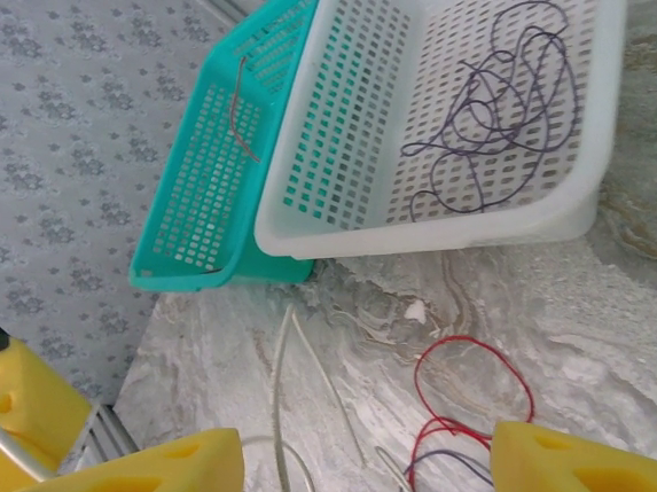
Input: In terms of the image's left and right, which way does the white basket located at (x=381, y=75) go to reach the marble located at (x=608, y=318)?
a) left
b) right
Output: b
Input: Suppose the white basket located at (x=381, y=75) doesn't move. Would the marble located at (x=608, y=318) have to travel farther from the camera or closer to the camera to reach it?
a) closer
b) farther
Output: b
Input: Assuming the marble located at (x=608, y=318) stays put, should the white basket located at (x=381, y=75) be carried down or up in the picture to reach it?
a) down
b) up
Output: a
